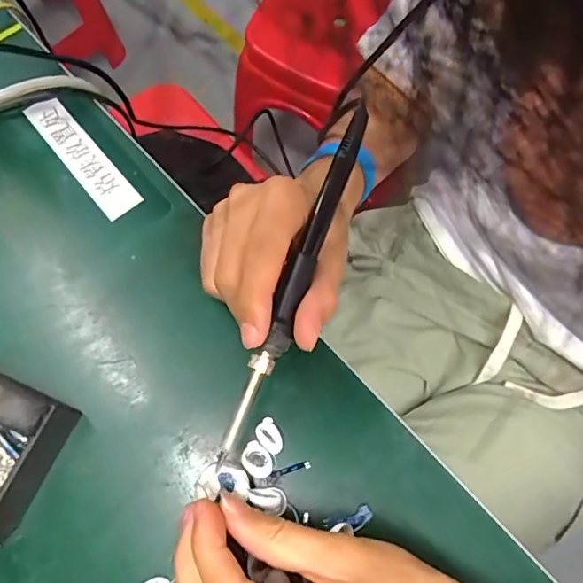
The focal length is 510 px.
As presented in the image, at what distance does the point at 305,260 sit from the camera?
268mm

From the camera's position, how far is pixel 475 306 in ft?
1.530

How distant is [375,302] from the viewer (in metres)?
0.505

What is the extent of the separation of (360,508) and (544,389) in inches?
10.04

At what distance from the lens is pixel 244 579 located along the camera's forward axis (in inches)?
7.81

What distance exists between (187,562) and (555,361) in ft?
1.223

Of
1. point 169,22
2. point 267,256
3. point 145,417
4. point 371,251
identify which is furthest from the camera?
point 169,22

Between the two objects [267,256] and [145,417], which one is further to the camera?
[145,417]

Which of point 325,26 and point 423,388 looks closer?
point 423,388

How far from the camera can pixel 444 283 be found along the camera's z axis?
487 mm

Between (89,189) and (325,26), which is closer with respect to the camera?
(89,189)

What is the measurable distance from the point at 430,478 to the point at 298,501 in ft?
0.252

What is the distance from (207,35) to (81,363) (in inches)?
53.74

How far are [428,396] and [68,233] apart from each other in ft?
1.135

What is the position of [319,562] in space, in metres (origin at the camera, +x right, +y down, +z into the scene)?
(0.012, 0.115, 0.215)

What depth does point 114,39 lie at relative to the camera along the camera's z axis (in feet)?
4.196

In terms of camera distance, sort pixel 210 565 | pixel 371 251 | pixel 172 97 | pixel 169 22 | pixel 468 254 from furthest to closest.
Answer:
pixel 169 22 → pixel 172 97 → pixel 371 251 → pixel 468 254 → pixel 210 565

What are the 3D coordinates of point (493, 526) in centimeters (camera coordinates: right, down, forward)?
(11.1, 12.9, 27.6)

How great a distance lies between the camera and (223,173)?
2.066ft

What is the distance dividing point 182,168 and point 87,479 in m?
0.423

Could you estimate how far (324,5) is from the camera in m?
0.810

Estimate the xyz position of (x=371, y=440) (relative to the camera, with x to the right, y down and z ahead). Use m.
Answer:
(0.047, 0.087, 0.294)

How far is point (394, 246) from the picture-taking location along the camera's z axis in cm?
52.5
